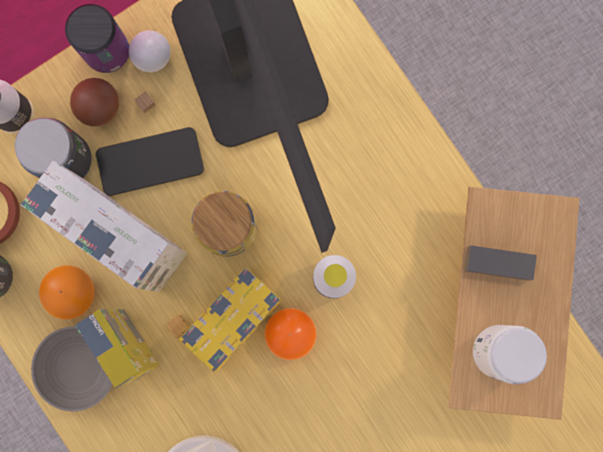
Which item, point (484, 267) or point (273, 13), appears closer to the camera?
point (484, 267)

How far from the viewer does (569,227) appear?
4.553 feet

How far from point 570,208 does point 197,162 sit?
0.506 m

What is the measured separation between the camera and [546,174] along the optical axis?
2.297 metres

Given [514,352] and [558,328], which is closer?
[514,352]

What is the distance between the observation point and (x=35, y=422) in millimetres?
2257

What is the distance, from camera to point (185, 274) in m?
1.498

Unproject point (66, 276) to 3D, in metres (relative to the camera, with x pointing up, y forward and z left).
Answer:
(-0.067, 1.435, 0.310)

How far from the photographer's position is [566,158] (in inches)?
90.55

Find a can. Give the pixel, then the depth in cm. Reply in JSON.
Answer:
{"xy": [97, 38], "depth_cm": 140.1}

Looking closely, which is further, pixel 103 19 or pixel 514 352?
pixel 103 19

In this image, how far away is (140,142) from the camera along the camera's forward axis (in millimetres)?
1504

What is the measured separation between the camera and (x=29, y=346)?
1490 millimetres

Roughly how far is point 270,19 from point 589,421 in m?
0.707

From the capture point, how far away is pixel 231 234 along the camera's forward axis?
4.591 ft

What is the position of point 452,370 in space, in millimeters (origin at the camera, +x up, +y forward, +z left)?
(-183, 1374, -191)

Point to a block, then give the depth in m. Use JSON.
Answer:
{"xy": [177, 326], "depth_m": 1.475}

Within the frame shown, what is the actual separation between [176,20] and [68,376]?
0.514 m

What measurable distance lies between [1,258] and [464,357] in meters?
0.633
